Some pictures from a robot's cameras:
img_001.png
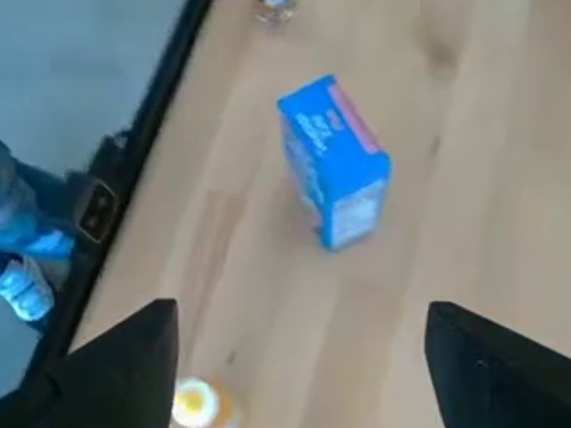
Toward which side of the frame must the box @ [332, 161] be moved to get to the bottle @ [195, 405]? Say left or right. left
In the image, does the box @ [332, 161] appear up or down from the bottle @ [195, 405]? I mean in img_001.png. up
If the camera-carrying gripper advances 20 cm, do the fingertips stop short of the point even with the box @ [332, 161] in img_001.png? yes
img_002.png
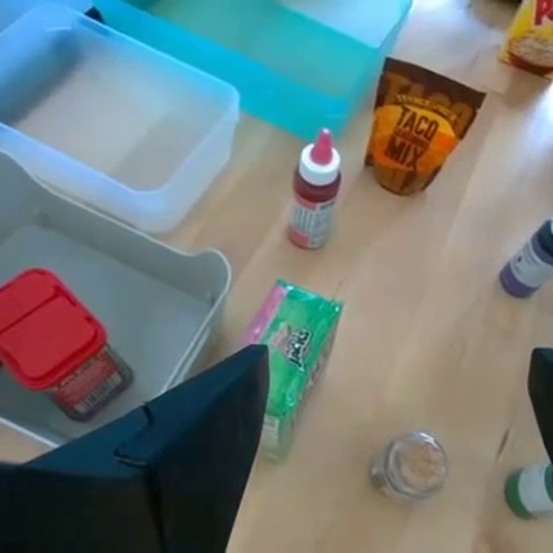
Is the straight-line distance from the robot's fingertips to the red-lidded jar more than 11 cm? yes
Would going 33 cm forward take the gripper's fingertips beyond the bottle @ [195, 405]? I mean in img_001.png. yes
